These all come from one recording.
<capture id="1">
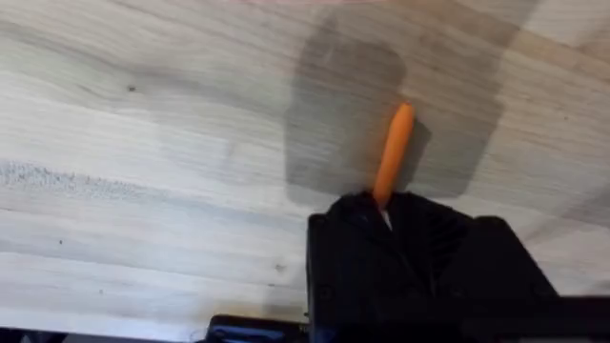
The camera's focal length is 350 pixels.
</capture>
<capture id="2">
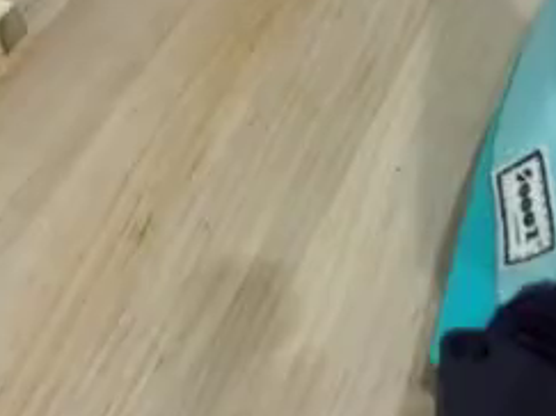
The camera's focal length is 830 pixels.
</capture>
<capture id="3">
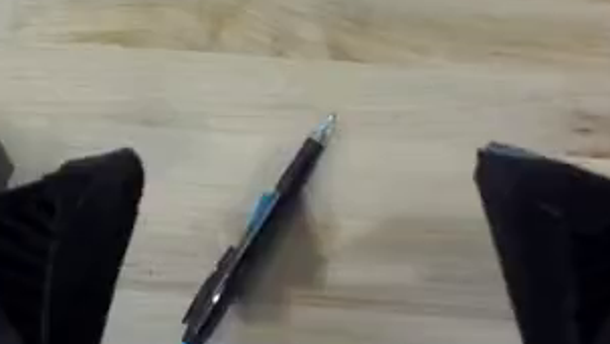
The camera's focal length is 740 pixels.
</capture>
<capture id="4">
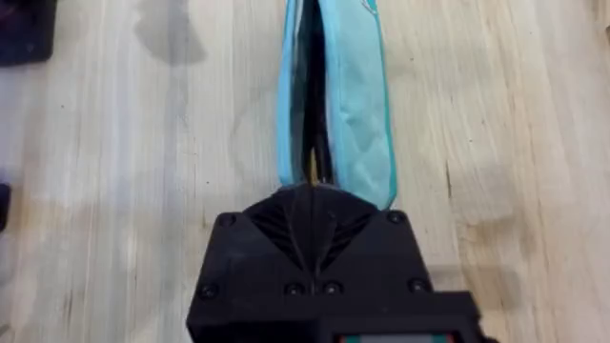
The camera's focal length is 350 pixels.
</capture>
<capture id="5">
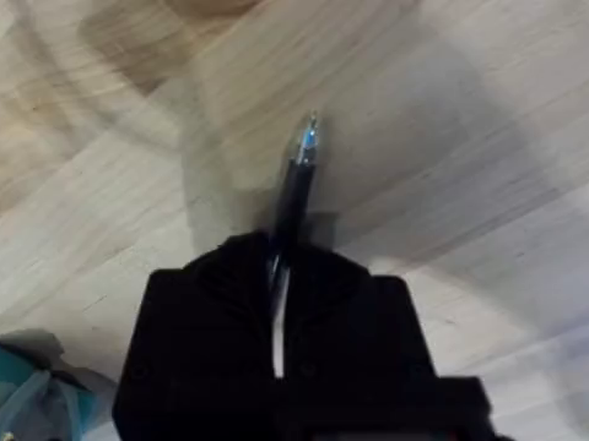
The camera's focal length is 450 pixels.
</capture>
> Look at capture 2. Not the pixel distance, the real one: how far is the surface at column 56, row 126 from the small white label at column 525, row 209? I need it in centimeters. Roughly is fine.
18 centimeters
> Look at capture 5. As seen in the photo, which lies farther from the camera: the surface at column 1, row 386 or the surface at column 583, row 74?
the surface at column 1, row 386
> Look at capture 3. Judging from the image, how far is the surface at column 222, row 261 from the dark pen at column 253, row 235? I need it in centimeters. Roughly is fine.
2 centimeters
